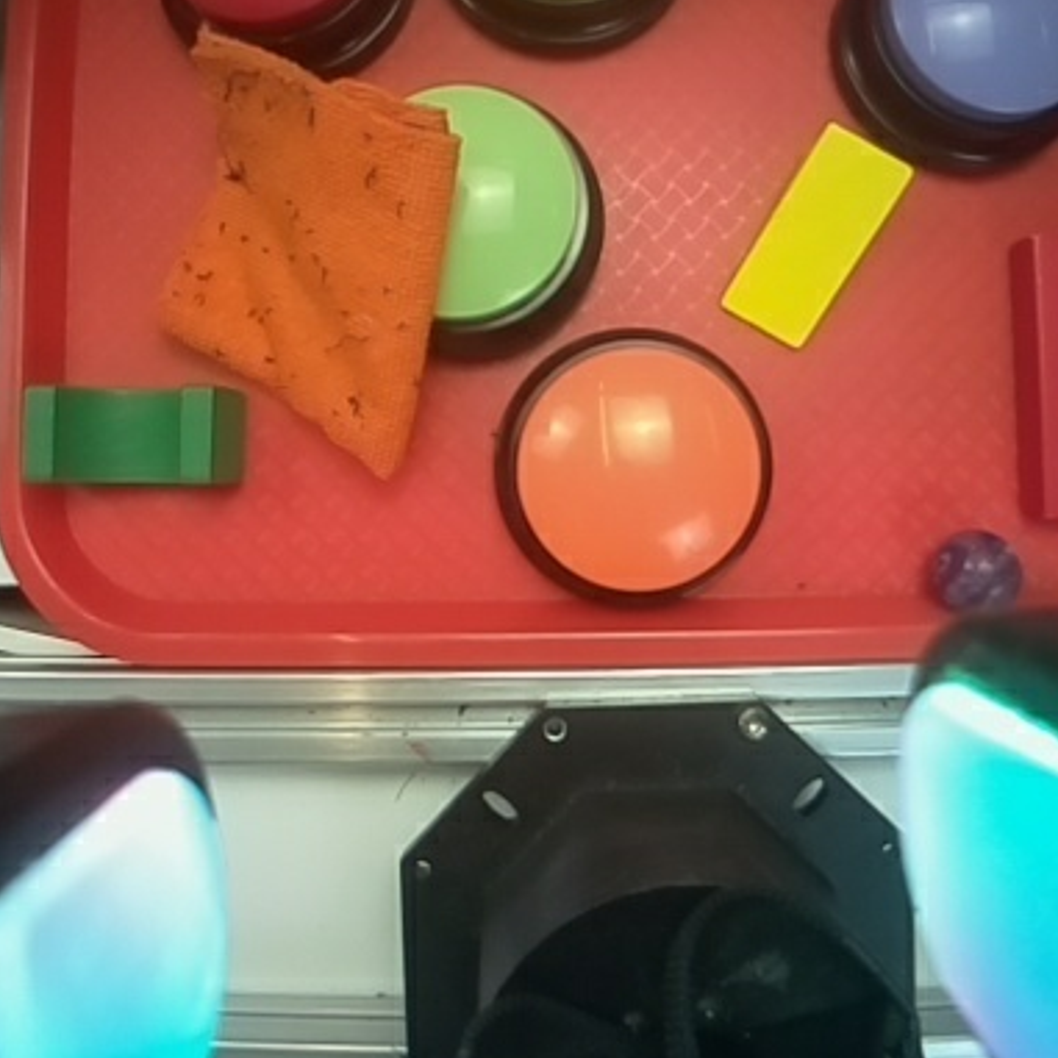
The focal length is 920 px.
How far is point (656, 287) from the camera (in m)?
0.300
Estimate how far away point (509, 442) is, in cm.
27.6
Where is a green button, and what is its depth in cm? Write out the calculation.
Location: (512, 206)
Edge pixels: (498, 91), (521, 320)
Size in pixels = √((521 − 498)² + (320 − 91)²) = 230 px
Physical size ≈ 6.9 cm
Depth = focal length × physical size / size in pixels = 920 × 6.9 / 230 = 27.6 cm
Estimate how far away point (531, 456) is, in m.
0.267
